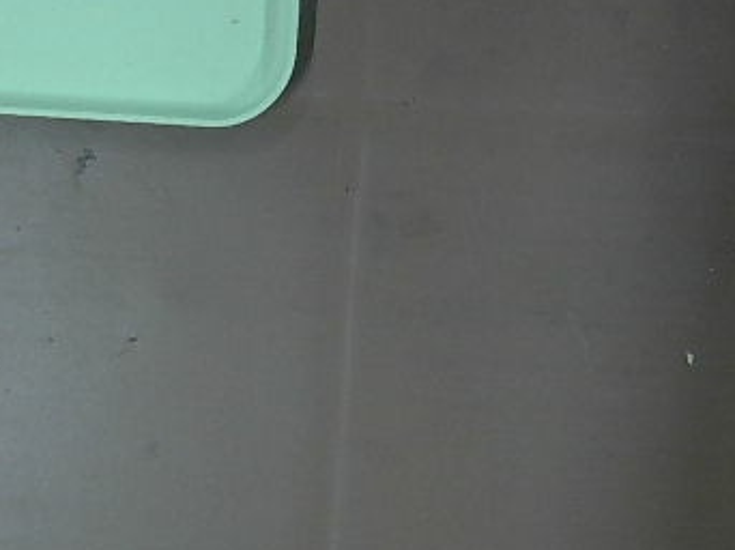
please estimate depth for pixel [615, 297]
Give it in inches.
18.1
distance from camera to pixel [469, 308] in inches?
17.9
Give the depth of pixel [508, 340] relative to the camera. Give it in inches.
18.1
